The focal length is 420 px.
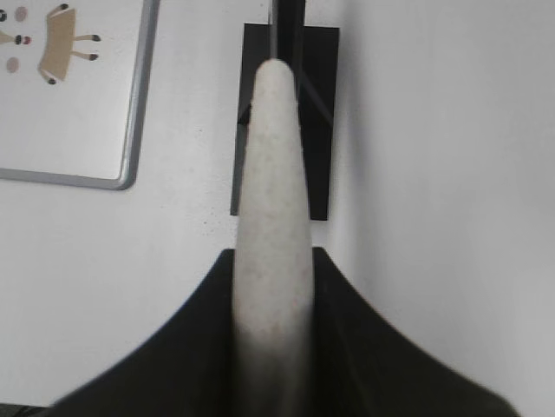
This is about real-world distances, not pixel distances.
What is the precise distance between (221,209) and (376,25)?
198 millimetres

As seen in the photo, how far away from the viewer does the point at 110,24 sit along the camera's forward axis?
13.90 inches

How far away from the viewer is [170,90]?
14.04 inches

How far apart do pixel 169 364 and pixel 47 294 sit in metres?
0.34

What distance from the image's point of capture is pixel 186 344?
74 millimetres

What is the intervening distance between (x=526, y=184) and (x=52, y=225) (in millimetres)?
386

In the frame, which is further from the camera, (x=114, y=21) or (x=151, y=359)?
(x=114, y=21)

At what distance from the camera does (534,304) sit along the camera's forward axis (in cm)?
34.0

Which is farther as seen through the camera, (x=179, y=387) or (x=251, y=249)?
(x=251, y=249)

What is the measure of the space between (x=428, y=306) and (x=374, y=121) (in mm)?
155

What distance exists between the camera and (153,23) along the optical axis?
0.36 meters

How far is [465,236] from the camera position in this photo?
1.127 ft

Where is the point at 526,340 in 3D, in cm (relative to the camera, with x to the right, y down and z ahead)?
(19.6, 11.7, 34.0)

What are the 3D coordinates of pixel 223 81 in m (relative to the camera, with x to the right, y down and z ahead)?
(-0.046, -0.093, 0.355)

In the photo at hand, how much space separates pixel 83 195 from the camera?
1.157 ft

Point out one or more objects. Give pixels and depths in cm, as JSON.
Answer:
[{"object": "black knife stand", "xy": [318, 143], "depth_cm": 34.4}]

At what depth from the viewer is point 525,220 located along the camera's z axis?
343 mm

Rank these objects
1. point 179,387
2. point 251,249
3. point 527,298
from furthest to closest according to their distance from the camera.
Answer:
point 527,298
point 251,249
point 179,387
